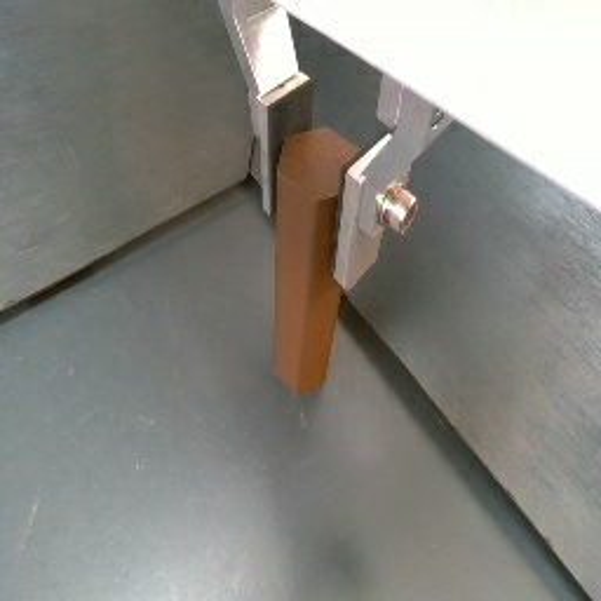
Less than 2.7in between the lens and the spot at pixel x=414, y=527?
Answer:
no
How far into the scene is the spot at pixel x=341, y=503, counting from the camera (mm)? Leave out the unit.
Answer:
173
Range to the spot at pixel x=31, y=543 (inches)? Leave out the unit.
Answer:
6.2
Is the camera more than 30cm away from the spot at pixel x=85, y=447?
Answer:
no
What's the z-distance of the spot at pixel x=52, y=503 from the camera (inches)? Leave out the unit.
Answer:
6.5
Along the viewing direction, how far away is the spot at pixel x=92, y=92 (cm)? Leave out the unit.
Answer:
21.5
